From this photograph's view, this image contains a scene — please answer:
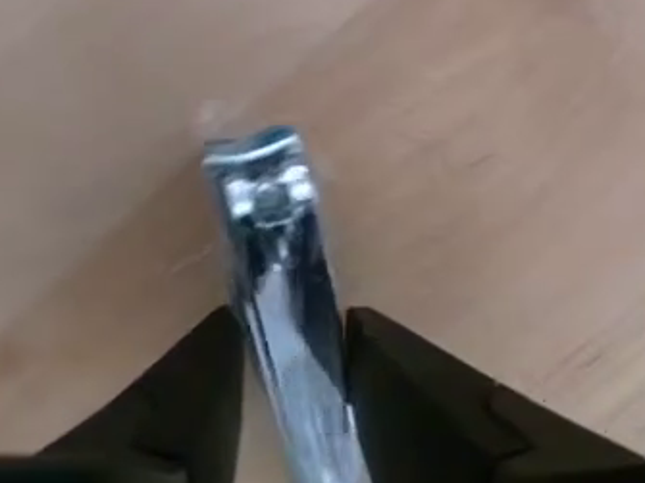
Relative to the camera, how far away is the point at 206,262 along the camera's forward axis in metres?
0.109

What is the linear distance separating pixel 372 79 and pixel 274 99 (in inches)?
0.68

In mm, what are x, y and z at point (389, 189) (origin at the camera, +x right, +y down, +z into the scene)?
(12, -9, 115)

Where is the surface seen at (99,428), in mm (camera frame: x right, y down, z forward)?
(-23, 20, 63)

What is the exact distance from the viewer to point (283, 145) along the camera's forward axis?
0.308ft

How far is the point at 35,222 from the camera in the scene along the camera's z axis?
3.94 inches

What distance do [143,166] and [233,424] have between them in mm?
44

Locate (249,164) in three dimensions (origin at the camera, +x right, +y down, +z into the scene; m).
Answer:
(-0.011, -0.012, 0.093)

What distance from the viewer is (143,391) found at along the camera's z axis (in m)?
0.072

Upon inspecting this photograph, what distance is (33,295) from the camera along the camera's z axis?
0.338ft

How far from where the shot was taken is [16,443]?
0.359 ft

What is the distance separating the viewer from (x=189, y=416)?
0.218 feet

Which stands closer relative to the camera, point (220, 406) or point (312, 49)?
point (220, 406)

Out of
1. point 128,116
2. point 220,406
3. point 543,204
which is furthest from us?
point 543,204

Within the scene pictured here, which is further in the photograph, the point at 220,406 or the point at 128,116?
the point at 128,116

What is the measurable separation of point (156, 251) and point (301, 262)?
2.7cm

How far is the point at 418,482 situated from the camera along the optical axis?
0.076 m

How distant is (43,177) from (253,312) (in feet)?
0.136

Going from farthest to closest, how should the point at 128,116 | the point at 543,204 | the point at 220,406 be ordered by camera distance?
1. the point at 543,204
2. the point at 128,116
3. the point at 220,406

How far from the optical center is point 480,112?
0.377ft

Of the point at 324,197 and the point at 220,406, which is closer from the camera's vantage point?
the point at 220,406

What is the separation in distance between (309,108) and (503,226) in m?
0.044
